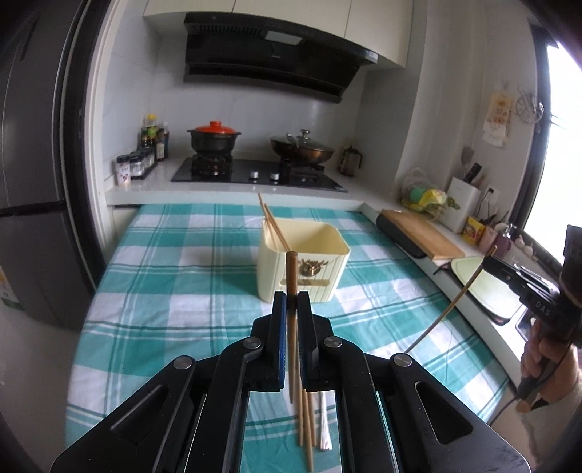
Let me know the depth of the cream utensil holder at 313,276. Give it in millimetres. Just the number.

413

What's the distance from my viewpoint to the white utensil at 325,425, in millimetres? Just the number.

237

From the viewpoint of this shot, is the teal checked cloth at 174,276 under 300 millimetres away?

no

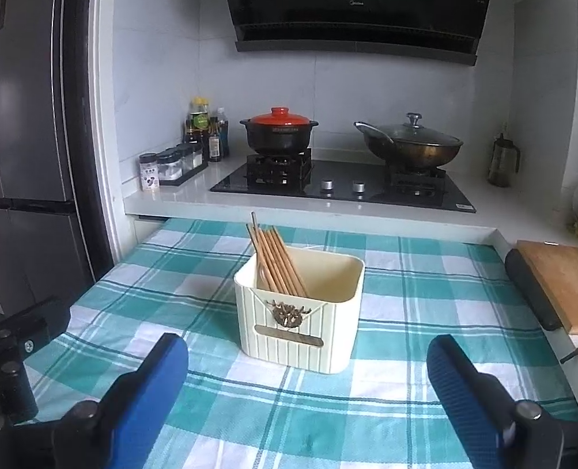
Let me know the depth of the cloth-covered counter at 451,271. Give it in millimetres. Just the number.

705

What's the distance from my viewpoint to point 349,37, in millimetres? Just the number.

1099

From the viewpoint of this shot, is point 249,101 under 1700 millimetres away?

yes

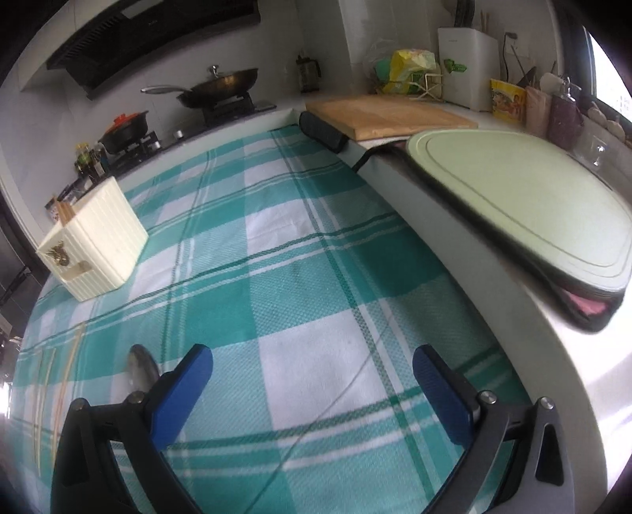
Let me know the depth of point 209,260. Give it in millimetres. Just the number.

261

What's the distance from my viewpoint to point 371,239, in millimetres? Just the number.

235

From the viewpoint of this shot, is the spoon at 140,368 under 330 millimetres away?

yes

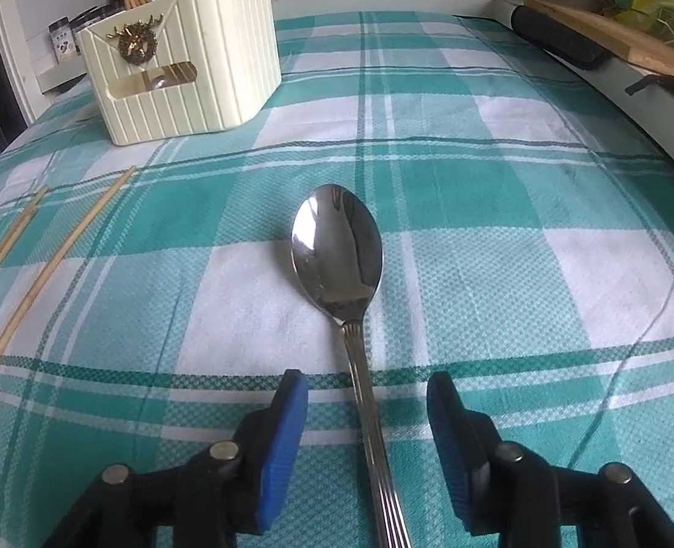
Let me know the depth of the steel spoon at 338,248. Give it in millimetres. Just the number.

167

What's the distance from my viewpoint to point 150,120, in millimetres? Just the number.

283

From the viewpoint of this shot, is point 236,60 under 100 millimetres away?

no

